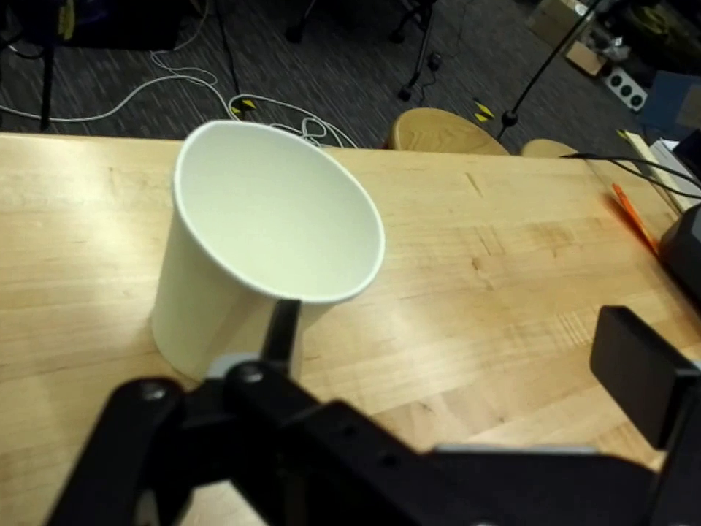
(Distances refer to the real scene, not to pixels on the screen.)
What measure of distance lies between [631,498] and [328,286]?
0.129 meters

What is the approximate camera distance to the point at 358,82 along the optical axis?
8.346 feet

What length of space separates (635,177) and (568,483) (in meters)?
0.600

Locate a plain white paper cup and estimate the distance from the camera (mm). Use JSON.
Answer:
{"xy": [196, 306], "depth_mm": 189}

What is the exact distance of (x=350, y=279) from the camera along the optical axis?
196 mm

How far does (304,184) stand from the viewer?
21.6cm

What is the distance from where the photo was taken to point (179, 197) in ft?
0.559

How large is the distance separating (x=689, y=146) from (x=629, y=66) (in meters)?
4.008

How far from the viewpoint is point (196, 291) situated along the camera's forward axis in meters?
0.183

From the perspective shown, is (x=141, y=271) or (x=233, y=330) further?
(x=141, y=271)

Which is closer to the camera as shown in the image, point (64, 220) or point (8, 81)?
point (64, 220)

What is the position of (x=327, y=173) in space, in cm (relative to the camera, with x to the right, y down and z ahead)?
(-0.9, -3.6, 21.8)

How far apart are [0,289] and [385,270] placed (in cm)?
19.9

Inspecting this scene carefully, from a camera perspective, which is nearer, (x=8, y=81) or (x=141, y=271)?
(x=141, y=271)

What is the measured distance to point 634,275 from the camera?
1.540 ft

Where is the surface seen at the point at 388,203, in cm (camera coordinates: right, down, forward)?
(2.6, -4.1, 37.0)

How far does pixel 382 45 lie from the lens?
2876 millimetres

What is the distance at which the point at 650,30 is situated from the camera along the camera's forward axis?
383.8 cm
